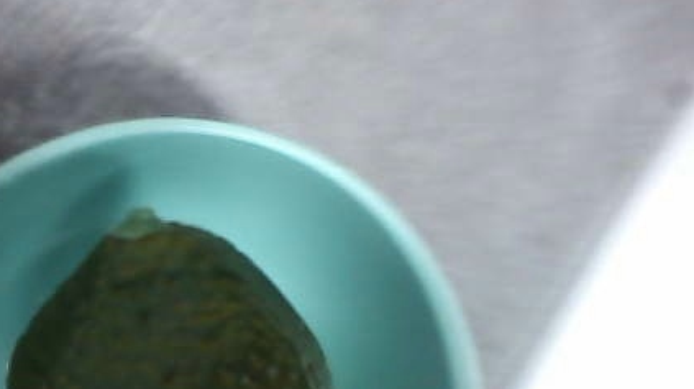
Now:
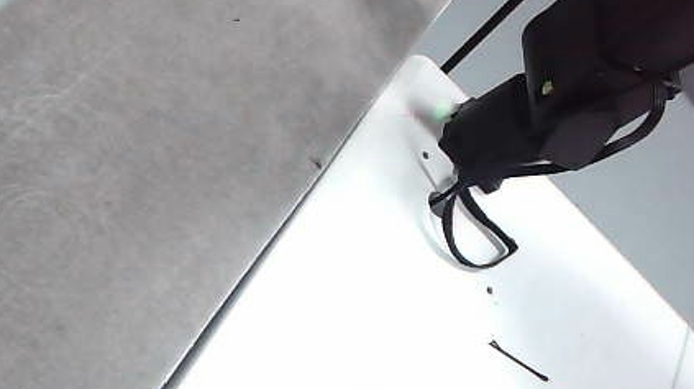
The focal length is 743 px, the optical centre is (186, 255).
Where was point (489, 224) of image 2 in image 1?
out of view
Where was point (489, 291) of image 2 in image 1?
out of view
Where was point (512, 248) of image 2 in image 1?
out of view
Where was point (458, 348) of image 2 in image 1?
out of view
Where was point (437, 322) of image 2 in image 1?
out of view
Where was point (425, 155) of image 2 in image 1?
out of view
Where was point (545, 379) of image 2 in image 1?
out of view
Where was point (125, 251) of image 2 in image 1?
hidden
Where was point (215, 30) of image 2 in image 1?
out of view
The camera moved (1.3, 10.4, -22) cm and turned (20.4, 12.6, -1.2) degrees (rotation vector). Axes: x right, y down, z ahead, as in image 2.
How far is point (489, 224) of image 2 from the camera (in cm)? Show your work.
Match in image 1: out of view, so can't triangulate
Estimated depth ≈ 53.6 cm
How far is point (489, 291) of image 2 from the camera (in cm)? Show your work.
Match in image 1: out of view, so can't triangulate
Estimated depth ≈ 52.6 cm
